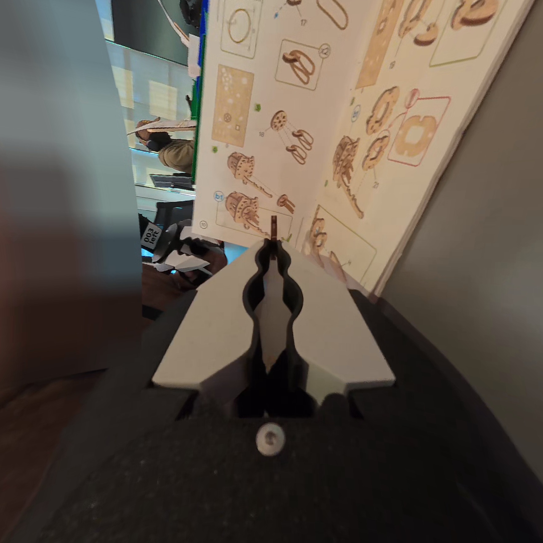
- How far is the open instruction booklet @ <332, 116> from me, looking through this camera? In centimeters, please.
= 14.9
- How far is the surface at <173, 113> from me, looking through this camera? In centimeters, please.
= 462.9
- How far is the surface at <186, 332> from me, looking through this camera? In centimeters, please.
= 7.8
- How far is the surface at <376, 96> from me, looking through this camera? In centimeters, please.
= 11.5
- How far is the surface at <172, 233> from me, looking through this camera? In centimeters, please.
= 40.9
- How far is the surface at <487, 17> from me, looking through this camera? In centimeters, please.
= 7.2
- How far is the surface at <47, 523> from where the picture was taken? In centimeters, please.
= 4.4
